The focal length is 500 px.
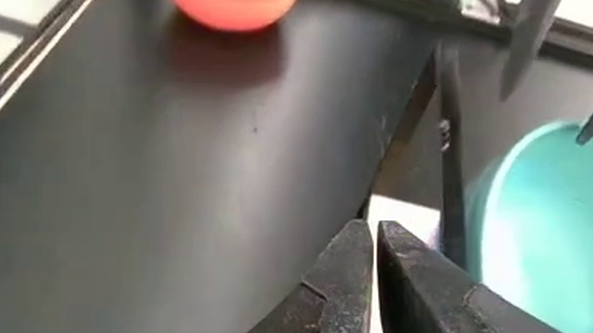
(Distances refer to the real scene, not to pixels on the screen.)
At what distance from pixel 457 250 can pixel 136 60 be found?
1.204 ft

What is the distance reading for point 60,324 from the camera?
0.307 metres

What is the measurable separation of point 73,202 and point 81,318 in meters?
0.086

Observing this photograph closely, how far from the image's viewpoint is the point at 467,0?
607mm

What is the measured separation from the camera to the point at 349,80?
1.631 ft

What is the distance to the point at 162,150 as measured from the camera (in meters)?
0.402

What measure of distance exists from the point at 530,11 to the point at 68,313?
0.987 feet

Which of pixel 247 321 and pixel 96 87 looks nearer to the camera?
pixel 247 321

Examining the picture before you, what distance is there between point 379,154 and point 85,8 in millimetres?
312

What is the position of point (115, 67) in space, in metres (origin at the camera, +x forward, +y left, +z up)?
(0.451, 0.157, 0.087)

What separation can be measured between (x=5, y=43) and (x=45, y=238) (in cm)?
20.8

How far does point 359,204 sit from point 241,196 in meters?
0.093

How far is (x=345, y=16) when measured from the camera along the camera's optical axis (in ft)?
1.858

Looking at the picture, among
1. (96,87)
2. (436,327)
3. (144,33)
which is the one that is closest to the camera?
(436,327)

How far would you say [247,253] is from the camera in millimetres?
357

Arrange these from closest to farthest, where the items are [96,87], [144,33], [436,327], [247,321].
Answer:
[436,327], [247,321], [96,87], [144,33]

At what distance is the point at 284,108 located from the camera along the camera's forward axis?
1.495ft

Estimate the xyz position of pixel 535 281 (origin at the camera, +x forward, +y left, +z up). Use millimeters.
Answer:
(243, -120, -58)

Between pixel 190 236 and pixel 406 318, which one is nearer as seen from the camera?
pixel 406 318

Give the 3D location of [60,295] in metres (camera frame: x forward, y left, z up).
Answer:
(0.318, 0.144, -0.079)

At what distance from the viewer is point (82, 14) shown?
0.485m

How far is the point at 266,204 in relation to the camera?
1.270ft

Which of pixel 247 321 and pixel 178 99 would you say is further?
pixel 178 99
